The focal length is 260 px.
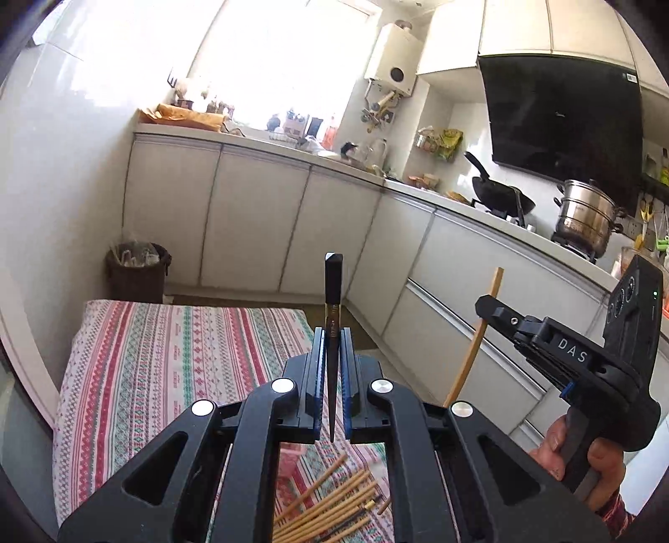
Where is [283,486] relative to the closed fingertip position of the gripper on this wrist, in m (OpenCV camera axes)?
(-0.075, 0.278, 0.147)

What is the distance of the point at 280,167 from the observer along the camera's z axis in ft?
3.33

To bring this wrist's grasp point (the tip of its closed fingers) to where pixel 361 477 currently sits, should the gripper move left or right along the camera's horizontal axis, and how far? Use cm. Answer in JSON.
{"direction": "right", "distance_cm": 4.4}

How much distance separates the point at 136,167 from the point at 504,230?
135.7 centimetres

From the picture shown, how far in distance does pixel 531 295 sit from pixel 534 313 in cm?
5.4

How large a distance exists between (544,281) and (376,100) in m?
1.56

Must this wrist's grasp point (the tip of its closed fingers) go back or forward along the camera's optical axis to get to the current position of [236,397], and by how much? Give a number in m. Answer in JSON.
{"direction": "forward", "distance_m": 0.279}

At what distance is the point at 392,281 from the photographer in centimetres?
115.6

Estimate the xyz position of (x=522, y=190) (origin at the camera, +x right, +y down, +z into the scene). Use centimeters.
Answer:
(99.9, -44.5, 105.2)

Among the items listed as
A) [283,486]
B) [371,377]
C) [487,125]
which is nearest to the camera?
[371,377]

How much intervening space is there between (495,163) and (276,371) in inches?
60.19

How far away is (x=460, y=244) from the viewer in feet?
2.76

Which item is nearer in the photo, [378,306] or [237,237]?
[237,237]

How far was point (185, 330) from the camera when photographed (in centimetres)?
50.4

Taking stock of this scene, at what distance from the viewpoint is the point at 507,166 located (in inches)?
43.35

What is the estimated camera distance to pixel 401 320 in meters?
1.08

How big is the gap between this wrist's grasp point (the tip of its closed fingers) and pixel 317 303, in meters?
1.31

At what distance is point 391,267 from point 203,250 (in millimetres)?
851

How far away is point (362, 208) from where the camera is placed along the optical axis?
4.150 feet

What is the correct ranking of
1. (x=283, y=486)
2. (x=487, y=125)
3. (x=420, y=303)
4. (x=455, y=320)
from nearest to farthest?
(x=283, y=486)
(x=455, y=320)
(x=420, y=303)
(x=487, y=125)

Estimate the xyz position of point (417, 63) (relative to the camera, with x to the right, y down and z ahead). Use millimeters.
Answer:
(583, -1488, 1297)

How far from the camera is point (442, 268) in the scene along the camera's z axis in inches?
35.89

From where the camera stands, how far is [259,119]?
138.2 centimetres

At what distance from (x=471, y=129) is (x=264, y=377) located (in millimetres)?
1776

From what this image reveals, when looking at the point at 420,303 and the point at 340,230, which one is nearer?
the point at 420,303

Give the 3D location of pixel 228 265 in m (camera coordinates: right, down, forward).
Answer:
(-0.485, -0.038, 1.113)
